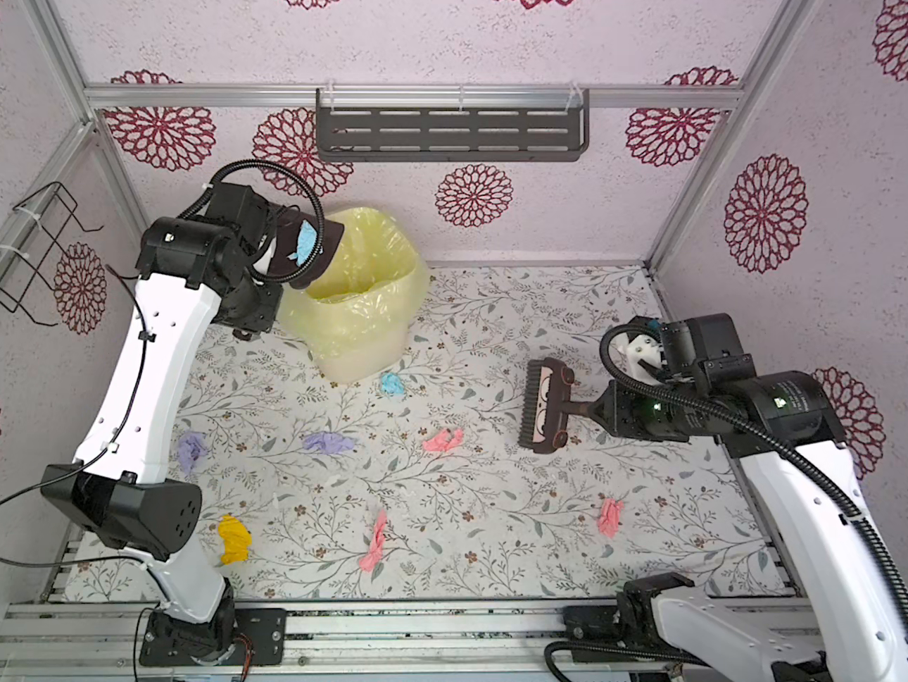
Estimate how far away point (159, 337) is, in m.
0.458
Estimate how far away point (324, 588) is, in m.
0.805
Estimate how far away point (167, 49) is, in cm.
89.3
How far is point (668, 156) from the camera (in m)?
1.075
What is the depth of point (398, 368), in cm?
106.0
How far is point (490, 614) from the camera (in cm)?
79.0
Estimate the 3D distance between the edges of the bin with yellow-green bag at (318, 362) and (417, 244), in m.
0.260
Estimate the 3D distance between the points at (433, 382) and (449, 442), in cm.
13.8
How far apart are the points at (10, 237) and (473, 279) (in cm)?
87.9
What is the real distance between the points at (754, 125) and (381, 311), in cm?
77.6
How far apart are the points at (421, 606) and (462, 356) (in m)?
0.471
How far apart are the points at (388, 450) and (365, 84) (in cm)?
65.7
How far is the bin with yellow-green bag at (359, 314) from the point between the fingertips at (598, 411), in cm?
36.9
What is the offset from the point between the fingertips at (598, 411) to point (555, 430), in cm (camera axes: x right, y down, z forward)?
-3.2, 4.5, 8.3
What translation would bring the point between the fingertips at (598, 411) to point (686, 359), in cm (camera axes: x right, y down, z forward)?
1.6, -8.5, -17.9
